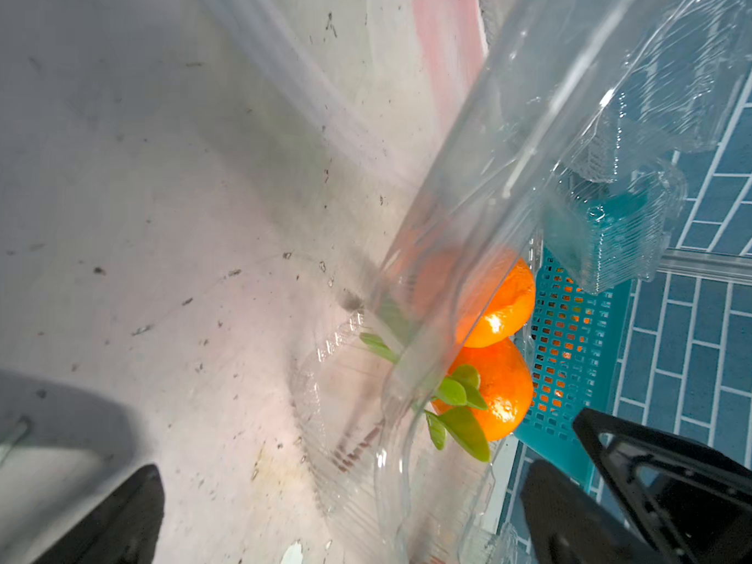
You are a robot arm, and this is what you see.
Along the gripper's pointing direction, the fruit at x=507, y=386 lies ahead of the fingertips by 7.2 centimetres.
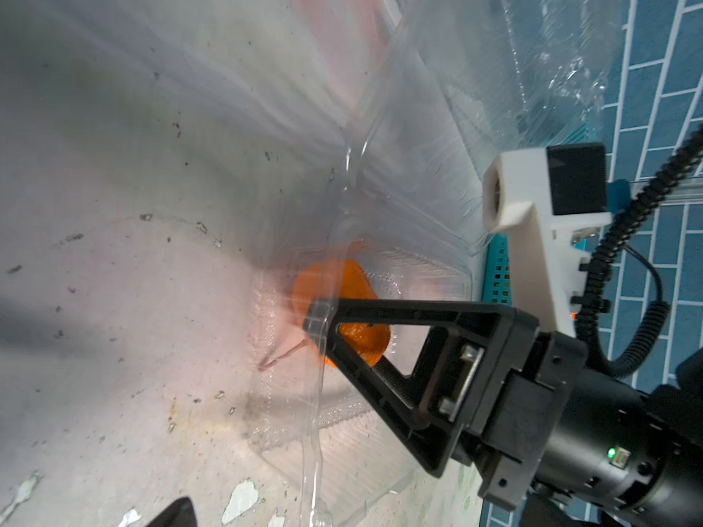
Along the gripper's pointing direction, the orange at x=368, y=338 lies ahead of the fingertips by 8.4 centimetres.
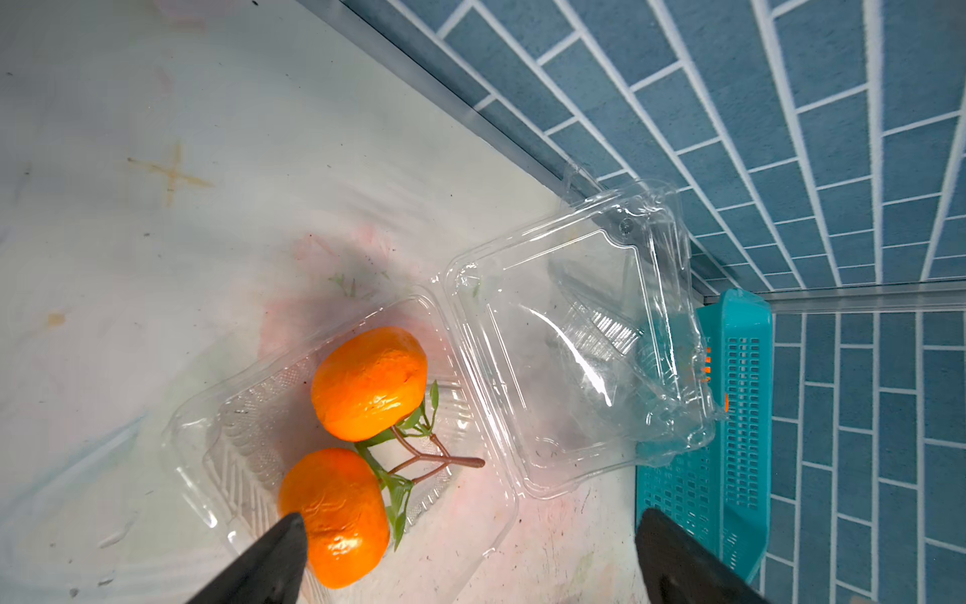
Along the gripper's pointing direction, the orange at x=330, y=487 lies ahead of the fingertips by 4.7 centimetres.
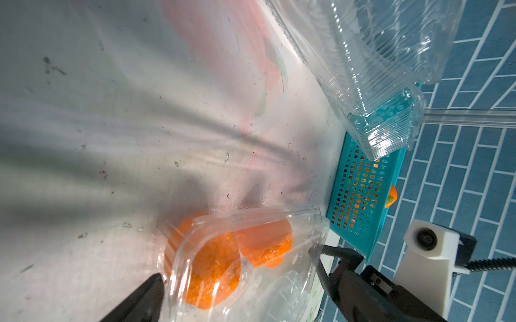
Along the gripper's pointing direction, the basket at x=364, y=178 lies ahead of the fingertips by 26.6 centimetres.
